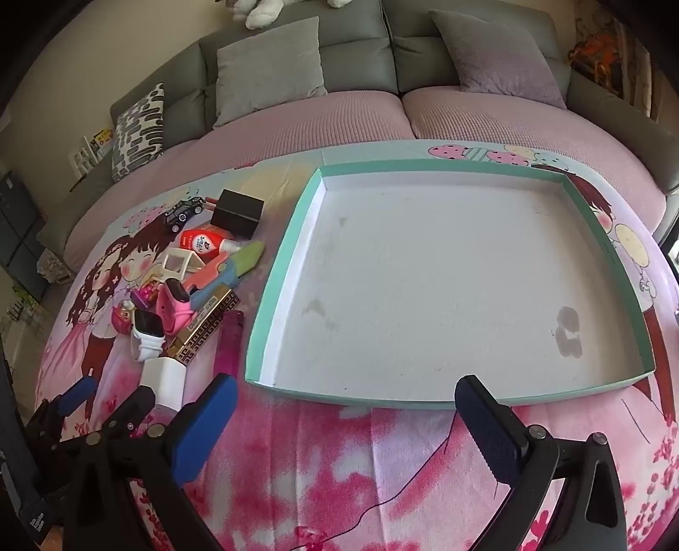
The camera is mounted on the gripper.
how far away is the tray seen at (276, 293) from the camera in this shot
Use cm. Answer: It's roughly 18.7 centimetres from the lens.
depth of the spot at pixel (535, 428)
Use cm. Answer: Somewhere near 6.0 centimetres.
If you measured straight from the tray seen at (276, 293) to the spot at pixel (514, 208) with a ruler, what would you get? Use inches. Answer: ~9.5 inches
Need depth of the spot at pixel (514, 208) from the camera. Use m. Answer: About 0.214 metres.
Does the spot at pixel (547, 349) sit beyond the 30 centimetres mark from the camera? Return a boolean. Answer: false
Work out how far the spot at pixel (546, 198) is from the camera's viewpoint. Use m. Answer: Its depth is about 0.214 metres.
